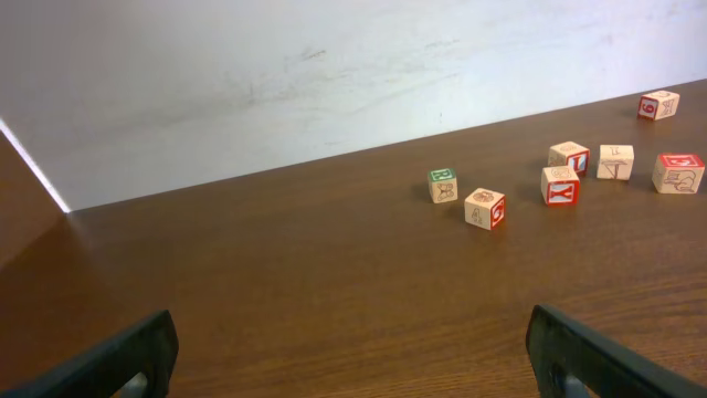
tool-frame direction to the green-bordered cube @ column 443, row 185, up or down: Down.
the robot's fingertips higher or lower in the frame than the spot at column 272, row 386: Higher.
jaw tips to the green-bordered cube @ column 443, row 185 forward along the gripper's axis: 0.32 m.
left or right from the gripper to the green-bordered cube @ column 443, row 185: Right.
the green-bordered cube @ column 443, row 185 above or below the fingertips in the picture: Above.
